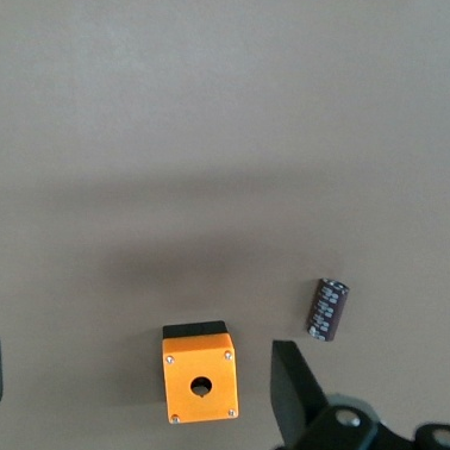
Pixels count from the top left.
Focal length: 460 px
What's the depth to the orange box @ <198, 349>, in centimetres?
Roughly 46.4 cm from the viewpoint.
Please work out how wide the orange box @ <198, 349> is. Use centimetres.
I'd estimate 7.1 cm.
